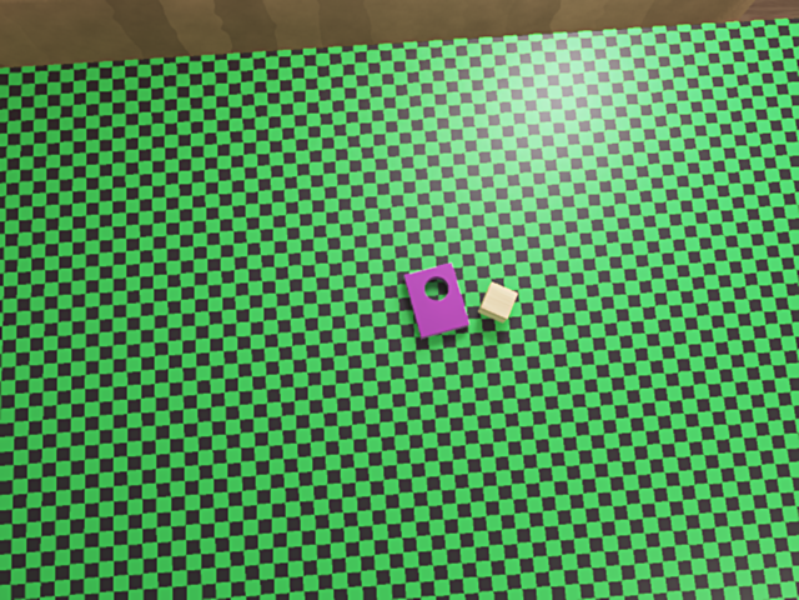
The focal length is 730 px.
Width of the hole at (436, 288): 3 cm
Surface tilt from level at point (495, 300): 0 deg
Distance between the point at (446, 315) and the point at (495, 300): 6 cm
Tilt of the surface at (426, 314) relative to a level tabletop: 0 deg
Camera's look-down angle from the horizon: 79 deg
